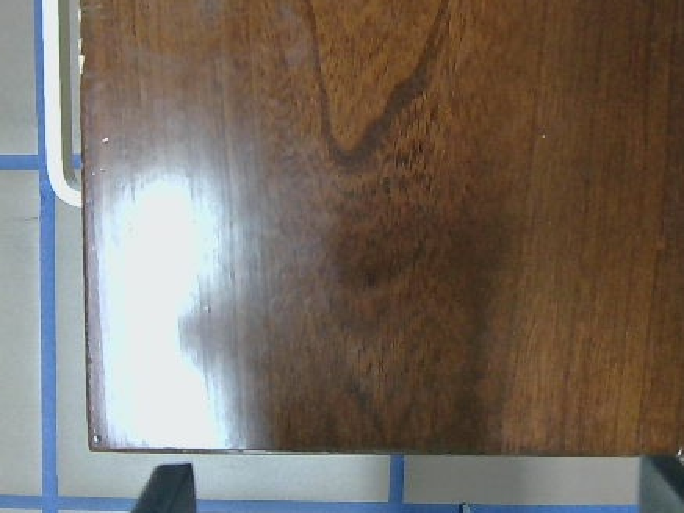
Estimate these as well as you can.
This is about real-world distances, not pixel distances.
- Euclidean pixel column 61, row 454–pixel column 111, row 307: 28.2 centimeters
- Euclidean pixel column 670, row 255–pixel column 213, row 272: 17.7 centimeters
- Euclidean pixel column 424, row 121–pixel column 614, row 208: 8.1 centimeters
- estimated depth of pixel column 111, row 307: 28.3 centimeters
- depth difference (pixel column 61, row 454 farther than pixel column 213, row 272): 23.5 centimeters
